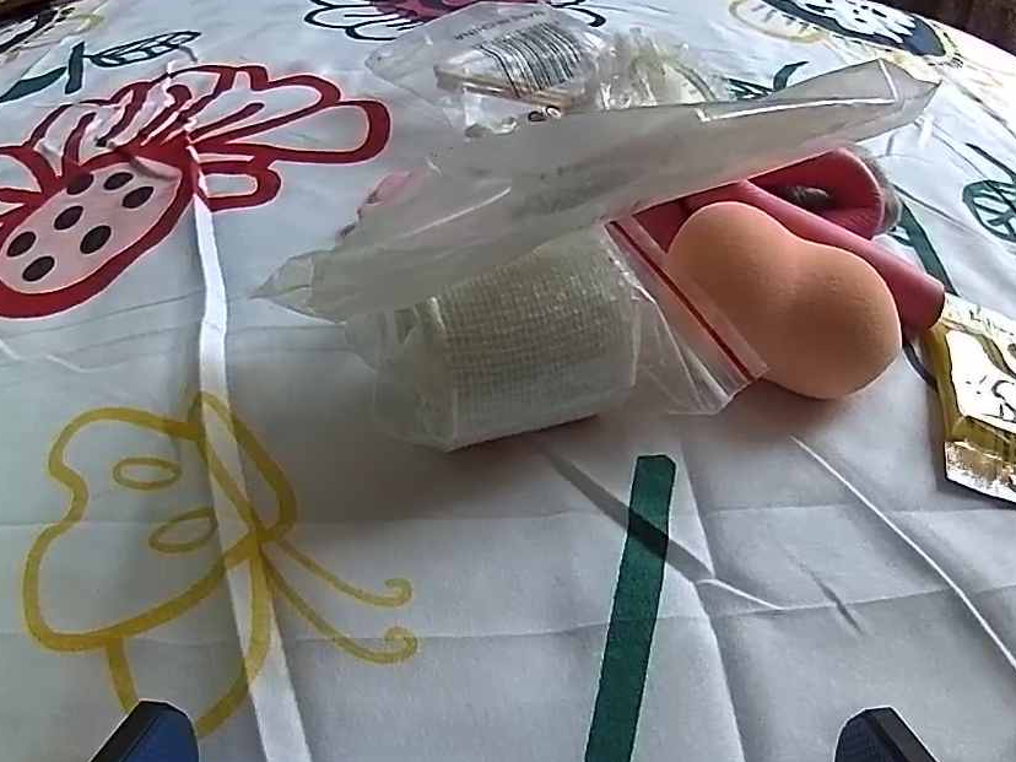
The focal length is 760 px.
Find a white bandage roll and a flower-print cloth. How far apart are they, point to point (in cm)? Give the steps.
White bandage roll: at (525, 345), depth ≈ 12.6 cm
Flower-print cloth: at (390, 541), depth ≈ 13.5 cm
Offset across the image ≈ 4.1 cm
Depth offset = 13.5 - 12.6 = 0.9 cm
Total distance = sqrt(offset across the image^2 + depth offset^2) = sqrt(4.1^2 + 0.9^2) = 4.2 cm
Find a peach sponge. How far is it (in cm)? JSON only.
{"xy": [808, 308], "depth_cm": 14.1}
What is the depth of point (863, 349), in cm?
14.5
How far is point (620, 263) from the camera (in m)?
0.13
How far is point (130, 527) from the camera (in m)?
0.13
